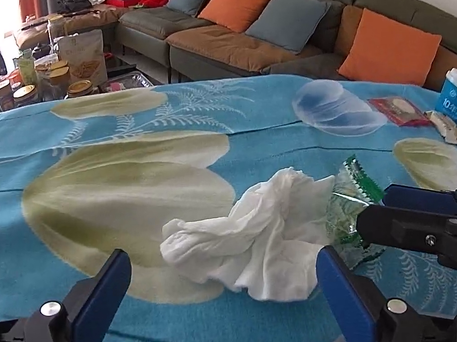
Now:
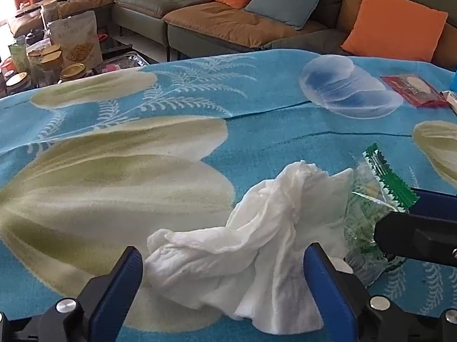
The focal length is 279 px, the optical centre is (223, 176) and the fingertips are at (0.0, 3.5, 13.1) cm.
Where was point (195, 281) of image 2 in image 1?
[202, 260]
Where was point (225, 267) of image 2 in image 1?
[227, 249]
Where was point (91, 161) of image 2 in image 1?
[112, 165]
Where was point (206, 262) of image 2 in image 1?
[212, 244]
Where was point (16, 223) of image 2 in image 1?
[44, 213]
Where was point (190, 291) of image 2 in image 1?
[198, 267]
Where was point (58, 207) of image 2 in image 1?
[85, 200]
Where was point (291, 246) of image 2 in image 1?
[280, 233]
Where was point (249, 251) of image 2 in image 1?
[247, 237]
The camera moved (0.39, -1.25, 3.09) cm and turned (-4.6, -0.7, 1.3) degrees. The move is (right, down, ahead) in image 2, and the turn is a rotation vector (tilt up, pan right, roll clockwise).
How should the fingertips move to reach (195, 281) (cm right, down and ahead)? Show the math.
In image 1: (202, 260)
Lens distortion: small
Without the rotation = (202, 260) rotated by (4.6, 0.7, -1.3) degrees = (207, 236)
Shift in y = 236 - 281 = -45 px
Pixels from centre = 236 - 176 = 60 px
Depth = (focal length * move down - pixels from centre * move ahead) / shift = (279 * (-1.25) - 60 * 3.09) / (-45) = (-348.75 - 185.4) / (-45) = -534.15 / (-45) = 11.9 cm
Right of the camera ~ -1.3 cm
Down from the camera ~ 4.8 cm
From the fingertips = (right, down, depth) - fingertips = (-1.3, 4.8, 11.9) - (0.0, 3.5, 13.1) = (-1.3, 1.3, -1.2) cm
Is that point where the fingertips would close? yes
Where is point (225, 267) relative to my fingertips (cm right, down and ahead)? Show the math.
In image 1: (227, 249)
Lens distortion: small
Without the rotation = (227, 249) rotated by (4.6, 0.7, -1.3) degrees = (232, 225)
Shift in y = 225 - 267 = -42 px
Pixels from centre = 225 - 176 = 49 px
Depth = (focal length * move down - pixels from centre * move ahead) / shift = (279 * (-1.25) - 49 * 3.09) / (-42) = (-348.75 - 151.41) / (-42) = -500.16 / (-42) = 11.9 cm
Right of the camera = (x - centre x) * depth / focal length = (225 - 223) * 11.9 / 279 = 0.1 cm
Down from the camera = (y - centre y) * depth / focal length = (267 - 176) * 11.9 / 279 = 3.9 cm
From the fingertips = (right, down, depth) - fingertips = (0.1, 3.9, 11.9) - (0.0, 3.5, 13.1) = (0.1, 0.4, -1.2) cm
Is that point where the fingertips would close? yes
